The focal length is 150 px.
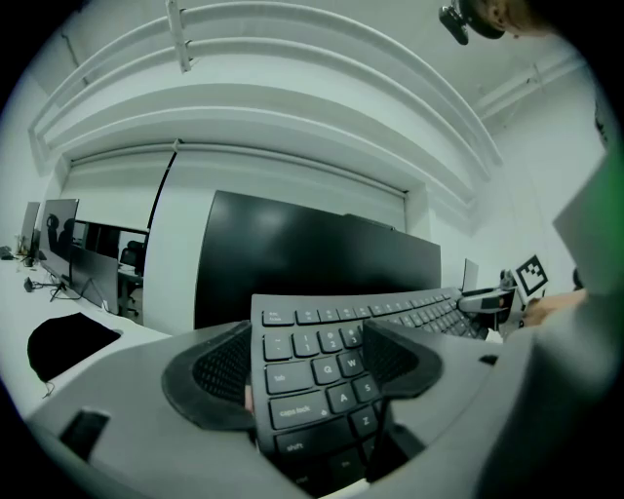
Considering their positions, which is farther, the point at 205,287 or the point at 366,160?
the point at 366,160

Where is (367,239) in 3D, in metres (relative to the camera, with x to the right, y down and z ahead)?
(0.102, -0.017, 0.257)

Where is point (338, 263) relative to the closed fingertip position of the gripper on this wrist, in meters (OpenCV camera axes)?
(0.036, -0.029, 0.122)

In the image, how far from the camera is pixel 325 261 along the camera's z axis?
0.737 ft

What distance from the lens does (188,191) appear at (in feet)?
2.25

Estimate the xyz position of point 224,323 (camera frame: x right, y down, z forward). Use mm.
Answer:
(-115, 100, 168)

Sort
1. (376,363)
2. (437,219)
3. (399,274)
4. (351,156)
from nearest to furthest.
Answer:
(376,363) → (399,274) → (351,156) → (437,219)

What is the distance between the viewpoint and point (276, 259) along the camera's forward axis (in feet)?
0.66

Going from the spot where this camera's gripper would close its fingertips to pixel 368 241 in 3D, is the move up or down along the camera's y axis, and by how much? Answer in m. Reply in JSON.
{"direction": "up", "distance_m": 0.066}

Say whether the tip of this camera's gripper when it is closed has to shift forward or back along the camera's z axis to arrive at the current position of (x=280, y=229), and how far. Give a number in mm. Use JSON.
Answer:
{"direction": "forward", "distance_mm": 100}

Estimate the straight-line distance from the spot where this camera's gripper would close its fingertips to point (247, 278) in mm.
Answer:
121

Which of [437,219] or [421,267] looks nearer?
[421,267]

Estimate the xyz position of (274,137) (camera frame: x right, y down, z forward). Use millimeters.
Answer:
(-212, -645, 727)

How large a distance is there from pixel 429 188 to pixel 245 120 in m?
1.34

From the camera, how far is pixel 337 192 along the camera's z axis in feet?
3.09

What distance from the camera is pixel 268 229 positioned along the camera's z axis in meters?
0.20

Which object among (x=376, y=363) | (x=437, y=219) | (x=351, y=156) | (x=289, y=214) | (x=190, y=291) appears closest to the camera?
(x=376, y=363)

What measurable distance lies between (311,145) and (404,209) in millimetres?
892

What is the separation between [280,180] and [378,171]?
0.68 metres

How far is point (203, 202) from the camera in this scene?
70.7 cm

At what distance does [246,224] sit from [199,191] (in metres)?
0.81

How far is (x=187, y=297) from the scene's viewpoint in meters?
0.63

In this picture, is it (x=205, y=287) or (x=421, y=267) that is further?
(x=421, y=267)

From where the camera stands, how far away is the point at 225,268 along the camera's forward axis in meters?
0.18

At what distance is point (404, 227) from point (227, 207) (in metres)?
1.25

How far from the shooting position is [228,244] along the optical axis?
18.4cm

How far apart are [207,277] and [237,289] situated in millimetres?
44
